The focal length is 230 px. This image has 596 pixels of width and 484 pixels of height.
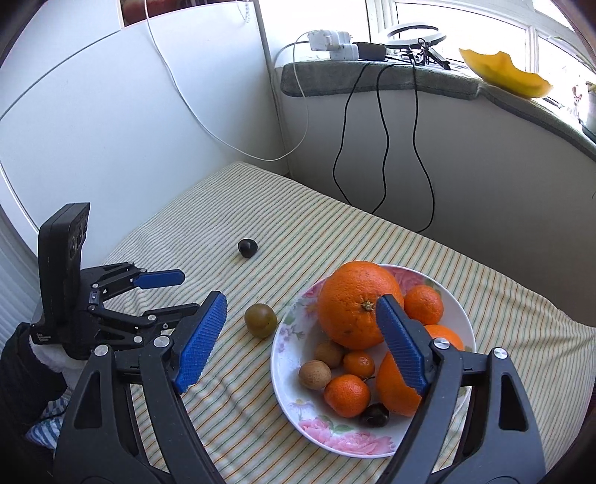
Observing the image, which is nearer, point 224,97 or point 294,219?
point 294,219

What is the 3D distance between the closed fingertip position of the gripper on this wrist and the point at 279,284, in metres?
0.128

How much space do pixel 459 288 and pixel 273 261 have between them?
0.225m

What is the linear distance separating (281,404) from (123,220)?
1.417 ft

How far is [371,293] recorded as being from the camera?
15.5cm

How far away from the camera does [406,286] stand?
0.199 meters

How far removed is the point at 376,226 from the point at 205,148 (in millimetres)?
380

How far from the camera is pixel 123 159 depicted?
31.3 cm

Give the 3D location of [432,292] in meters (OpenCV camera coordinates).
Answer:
(0.109, 0.047, 0.161)

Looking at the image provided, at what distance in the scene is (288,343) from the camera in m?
0.179

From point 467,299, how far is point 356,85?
375 mm

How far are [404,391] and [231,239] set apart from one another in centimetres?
28.1

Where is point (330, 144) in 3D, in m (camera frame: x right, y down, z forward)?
(0.066, -0.194, 0.463)

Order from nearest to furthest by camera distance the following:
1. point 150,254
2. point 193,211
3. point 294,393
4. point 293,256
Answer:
point 294,393, point 293,256, point 150,254, point 193,211

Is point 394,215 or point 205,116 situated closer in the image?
point 205,116

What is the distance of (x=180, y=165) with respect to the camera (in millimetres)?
413

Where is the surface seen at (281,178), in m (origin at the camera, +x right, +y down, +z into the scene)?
(-0.032, -0.102, 0.407)

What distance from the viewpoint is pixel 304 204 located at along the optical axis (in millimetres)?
341

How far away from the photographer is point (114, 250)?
35.0cm

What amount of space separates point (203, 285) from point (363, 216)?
23.1 centimetres

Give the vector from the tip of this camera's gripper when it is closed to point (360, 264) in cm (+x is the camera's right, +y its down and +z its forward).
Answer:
(4.7, -1.3, 4.7)

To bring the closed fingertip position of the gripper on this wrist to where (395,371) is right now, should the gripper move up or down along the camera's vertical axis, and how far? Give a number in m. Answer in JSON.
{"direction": "down", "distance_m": 0.053}

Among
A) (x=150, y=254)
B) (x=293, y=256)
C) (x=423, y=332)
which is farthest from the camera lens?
(x=150, y=254)

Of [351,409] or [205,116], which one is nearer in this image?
[351,409]

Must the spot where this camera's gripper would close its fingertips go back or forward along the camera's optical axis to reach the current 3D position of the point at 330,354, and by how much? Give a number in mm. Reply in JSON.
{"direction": "forward", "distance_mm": 39}

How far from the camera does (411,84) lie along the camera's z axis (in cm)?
27.2

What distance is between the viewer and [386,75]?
0.290 meters
